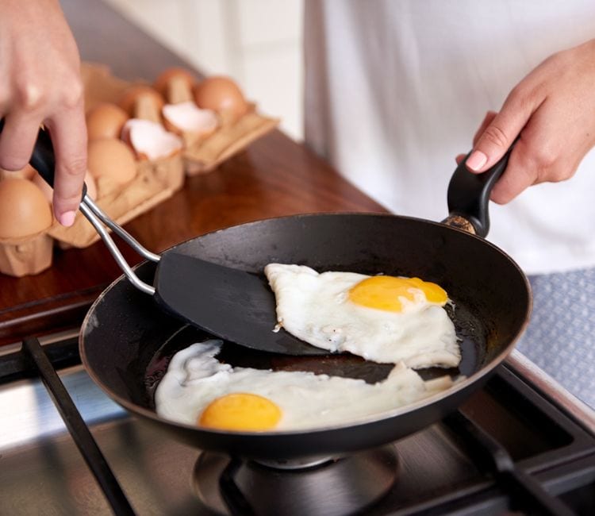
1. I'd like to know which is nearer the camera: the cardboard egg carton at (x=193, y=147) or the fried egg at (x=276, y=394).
fried egg
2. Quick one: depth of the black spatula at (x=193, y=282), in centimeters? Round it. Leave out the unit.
71
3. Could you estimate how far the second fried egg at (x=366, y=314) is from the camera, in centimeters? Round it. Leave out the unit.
71
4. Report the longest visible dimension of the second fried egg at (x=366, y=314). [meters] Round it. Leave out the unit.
0.11
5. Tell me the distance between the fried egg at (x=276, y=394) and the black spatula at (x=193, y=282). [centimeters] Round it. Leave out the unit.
10
